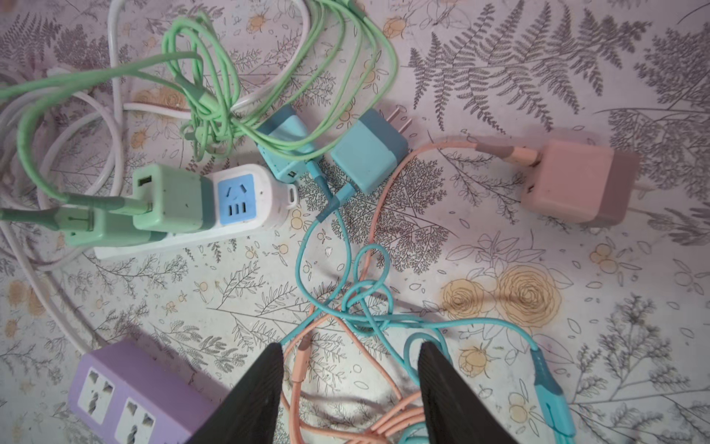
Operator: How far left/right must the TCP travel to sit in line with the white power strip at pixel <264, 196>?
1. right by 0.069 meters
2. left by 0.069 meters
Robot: 2
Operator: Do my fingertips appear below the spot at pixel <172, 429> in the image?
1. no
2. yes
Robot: 1
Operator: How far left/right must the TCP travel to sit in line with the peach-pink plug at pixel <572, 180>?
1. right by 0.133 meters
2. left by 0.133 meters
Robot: 1
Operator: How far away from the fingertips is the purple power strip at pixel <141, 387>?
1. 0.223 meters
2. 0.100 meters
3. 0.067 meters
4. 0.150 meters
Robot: 1
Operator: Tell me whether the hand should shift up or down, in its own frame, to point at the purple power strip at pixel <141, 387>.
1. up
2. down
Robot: 2
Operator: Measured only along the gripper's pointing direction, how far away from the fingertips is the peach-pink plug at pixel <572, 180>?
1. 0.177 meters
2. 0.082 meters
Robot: 2
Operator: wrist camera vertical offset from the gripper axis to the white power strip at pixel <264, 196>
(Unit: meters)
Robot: Up by 0.014 meters
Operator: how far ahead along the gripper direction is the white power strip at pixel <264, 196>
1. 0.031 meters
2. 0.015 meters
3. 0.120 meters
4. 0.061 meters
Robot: 3
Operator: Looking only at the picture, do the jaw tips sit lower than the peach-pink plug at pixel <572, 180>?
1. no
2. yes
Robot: 2
